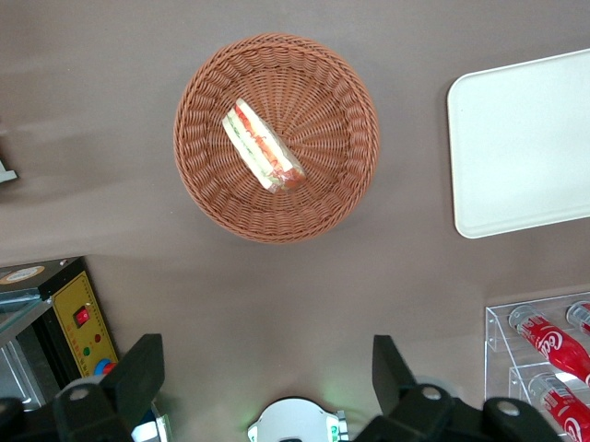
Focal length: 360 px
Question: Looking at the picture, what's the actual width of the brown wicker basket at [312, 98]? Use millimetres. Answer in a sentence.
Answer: The brown wicker basket at [312, 98] is approximately 289 mm in width.

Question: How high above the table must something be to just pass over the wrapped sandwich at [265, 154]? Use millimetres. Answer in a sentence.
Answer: Measured up from the table, the highest point of the wrapped sandwich at [265, 154] is at 128 mm.

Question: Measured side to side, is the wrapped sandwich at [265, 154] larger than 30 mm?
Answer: Yep.

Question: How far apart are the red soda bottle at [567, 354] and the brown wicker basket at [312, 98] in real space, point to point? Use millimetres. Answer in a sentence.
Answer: The brown wicker basket at [312, 98] lies at a distance from the red soda bottle at [567, 354] of about 554 mm.

